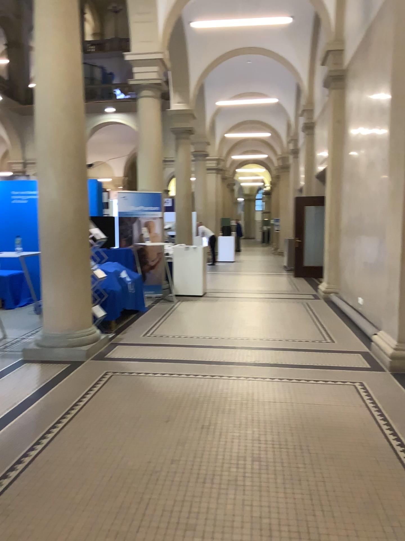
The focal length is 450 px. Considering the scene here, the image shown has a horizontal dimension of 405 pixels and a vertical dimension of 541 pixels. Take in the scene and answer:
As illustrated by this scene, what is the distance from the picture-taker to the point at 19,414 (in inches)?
133

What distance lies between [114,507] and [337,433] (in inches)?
61.6

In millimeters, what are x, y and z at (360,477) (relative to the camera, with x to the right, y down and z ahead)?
(889, 1189, 2504)

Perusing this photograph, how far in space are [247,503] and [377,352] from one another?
9.66 ft

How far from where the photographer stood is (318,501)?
7.59ft

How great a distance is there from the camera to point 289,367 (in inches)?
174

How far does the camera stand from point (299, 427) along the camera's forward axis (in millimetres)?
3131

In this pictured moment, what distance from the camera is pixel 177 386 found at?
3.92m

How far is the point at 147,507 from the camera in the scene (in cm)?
227

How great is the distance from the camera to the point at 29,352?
4.77 m

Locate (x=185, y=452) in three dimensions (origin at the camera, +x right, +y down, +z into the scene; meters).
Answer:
(-0.10, 1.17, 2.80)

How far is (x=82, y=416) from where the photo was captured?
131 inches

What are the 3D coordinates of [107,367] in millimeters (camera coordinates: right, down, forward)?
(-931, 1019, 4434)

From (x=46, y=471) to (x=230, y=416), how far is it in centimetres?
132

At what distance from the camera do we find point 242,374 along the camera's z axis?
4.24 meters
